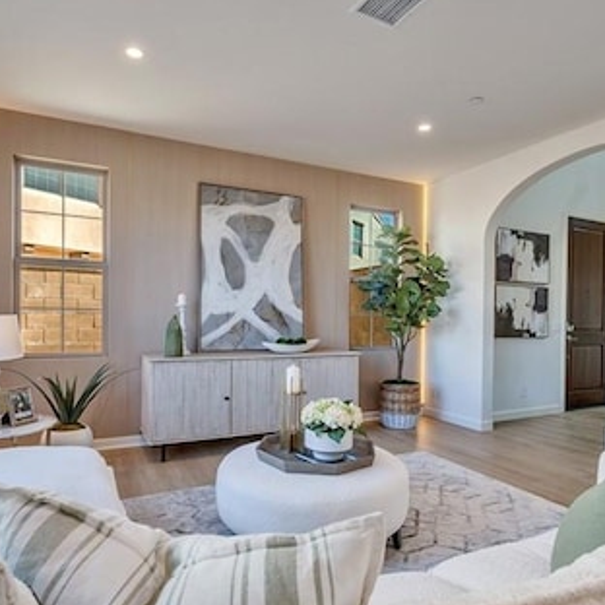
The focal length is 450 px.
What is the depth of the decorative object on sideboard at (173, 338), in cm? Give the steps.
Edges: (174, 314), (174, 357)
Actual span ~ 35.1 cm
Span in the image = 357 - 314 = 43 px
Depth = focal length * actual span / span in the image = 450 * 35.1 / 43 = 367.3 cm
